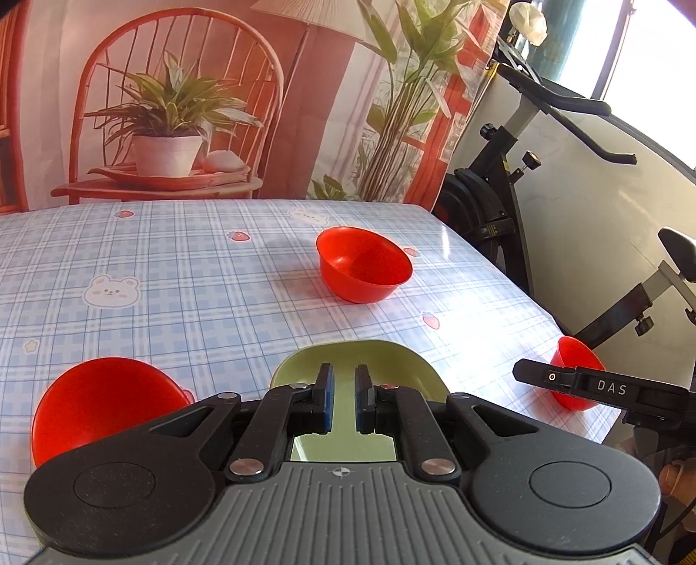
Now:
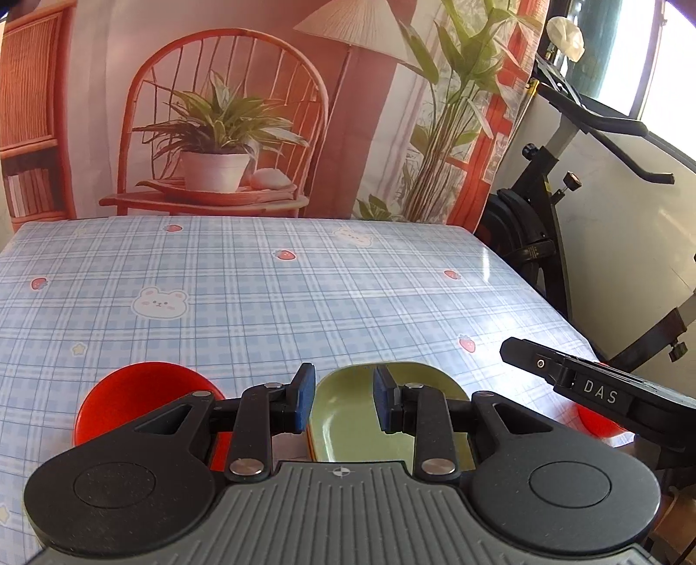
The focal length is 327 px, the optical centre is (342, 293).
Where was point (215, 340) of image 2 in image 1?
[169, 327]
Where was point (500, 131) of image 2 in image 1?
[458, 111]
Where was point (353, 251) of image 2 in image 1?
[309, 230]
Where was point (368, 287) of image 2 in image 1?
hidden
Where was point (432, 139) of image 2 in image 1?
[389, 118]
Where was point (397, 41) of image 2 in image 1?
[356, 20]
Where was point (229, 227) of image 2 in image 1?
[182, 210]
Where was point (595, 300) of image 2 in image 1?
[556, 278]
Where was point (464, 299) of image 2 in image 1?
[425, 276]
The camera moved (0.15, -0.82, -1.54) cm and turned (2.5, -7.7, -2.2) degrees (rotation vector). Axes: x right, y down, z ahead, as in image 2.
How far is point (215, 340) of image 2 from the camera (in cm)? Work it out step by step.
In image 1: (169, 327)
Lens distortion: too large to triangulate
Estimated depth ≈ 31.3 cm
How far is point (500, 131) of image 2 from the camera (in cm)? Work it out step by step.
In image 1: (458, 111)
Lens distortion: too large to triangulate
Estimated depth ≈ 72.8 cm
